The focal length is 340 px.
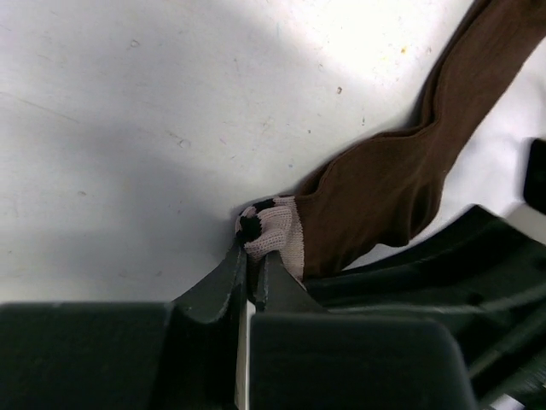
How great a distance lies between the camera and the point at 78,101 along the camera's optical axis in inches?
3.71

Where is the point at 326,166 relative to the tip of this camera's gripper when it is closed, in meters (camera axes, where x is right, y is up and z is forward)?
(0.033, 0.038, 0.017)

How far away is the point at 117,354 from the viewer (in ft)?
0.103

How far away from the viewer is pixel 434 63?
180 mm

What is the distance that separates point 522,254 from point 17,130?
0.205m

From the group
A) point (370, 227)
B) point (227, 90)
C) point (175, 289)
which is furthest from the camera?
point (370, 227)

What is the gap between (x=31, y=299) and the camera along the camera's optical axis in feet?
0.362

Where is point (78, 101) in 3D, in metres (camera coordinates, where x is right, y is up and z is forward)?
(-0.055, 0.030, 0.094)

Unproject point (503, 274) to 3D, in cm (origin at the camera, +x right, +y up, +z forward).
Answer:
(10.8, -3.1, 15.3)

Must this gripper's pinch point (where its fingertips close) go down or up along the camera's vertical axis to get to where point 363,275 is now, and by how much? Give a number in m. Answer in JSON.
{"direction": "down", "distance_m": 0.019}

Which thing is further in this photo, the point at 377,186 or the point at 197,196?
the point at 377,186

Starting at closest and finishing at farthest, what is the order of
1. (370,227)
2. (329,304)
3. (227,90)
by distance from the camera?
(227,90)
(329,304)
(370,227)

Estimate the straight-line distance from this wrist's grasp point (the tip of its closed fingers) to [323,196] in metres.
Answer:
0.041

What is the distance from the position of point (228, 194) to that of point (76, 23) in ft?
0.247

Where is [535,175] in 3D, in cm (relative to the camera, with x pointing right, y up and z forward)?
(14.8, 1.8, 18.5)

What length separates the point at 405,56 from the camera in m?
0.164

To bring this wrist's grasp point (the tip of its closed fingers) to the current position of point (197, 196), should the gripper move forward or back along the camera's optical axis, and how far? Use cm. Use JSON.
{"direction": "back", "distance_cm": 1.9}

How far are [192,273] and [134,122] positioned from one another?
0.229ft

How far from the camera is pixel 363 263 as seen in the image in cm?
21.0

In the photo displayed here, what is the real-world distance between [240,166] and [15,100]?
75 mm

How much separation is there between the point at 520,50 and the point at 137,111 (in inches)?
9.63

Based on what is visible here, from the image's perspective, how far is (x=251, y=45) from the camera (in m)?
0.117

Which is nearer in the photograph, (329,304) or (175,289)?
(175,289)

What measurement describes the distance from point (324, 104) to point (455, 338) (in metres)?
0.130

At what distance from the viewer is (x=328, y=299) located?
17.3 cm

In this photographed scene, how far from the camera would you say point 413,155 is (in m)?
0.181

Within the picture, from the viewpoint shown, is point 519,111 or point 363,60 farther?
point 519,111
